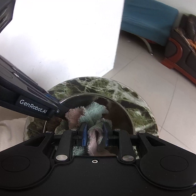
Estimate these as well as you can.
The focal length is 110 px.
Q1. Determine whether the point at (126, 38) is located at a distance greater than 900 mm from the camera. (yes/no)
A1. Yes.

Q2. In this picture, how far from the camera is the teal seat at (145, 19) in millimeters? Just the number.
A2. 1325

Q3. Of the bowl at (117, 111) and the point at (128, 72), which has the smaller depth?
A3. bowl at (117, 111)

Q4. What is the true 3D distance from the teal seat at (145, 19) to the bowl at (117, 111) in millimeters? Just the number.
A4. 1856

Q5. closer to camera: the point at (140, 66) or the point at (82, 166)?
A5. point at (82, 166)

